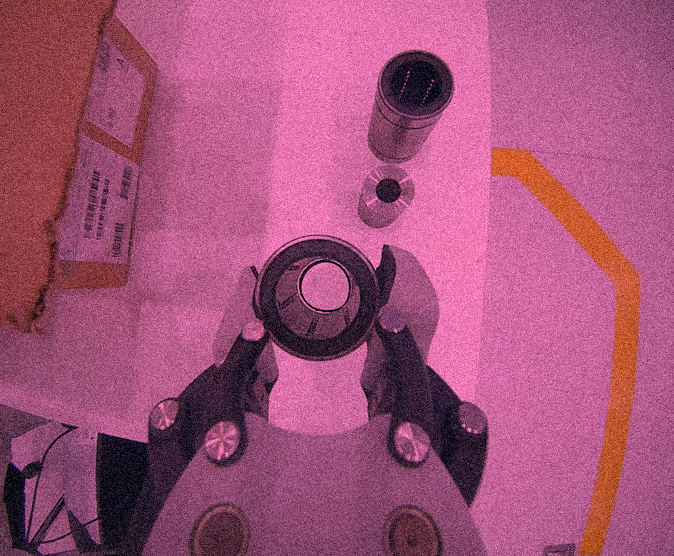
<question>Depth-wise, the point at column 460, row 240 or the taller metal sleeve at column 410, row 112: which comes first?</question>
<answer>taller metal sleeve at column 410, row 112</answer>
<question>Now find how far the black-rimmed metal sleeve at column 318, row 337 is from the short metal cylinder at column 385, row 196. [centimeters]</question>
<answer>12.6</answer>
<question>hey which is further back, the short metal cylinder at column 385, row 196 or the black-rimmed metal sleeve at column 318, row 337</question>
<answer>short metal cylinder</answer>
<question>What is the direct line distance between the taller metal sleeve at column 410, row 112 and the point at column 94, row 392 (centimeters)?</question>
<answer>38.6</answer>
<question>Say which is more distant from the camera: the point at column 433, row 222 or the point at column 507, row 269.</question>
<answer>point at column 507, row 269</answer>
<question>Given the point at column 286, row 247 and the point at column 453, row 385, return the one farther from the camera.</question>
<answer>point at column 453, row 385</answer>
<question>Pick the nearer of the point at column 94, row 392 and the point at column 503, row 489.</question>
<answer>point at column 94, row 392</answer>
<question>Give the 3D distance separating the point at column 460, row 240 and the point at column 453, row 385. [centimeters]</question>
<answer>13.0</answer>
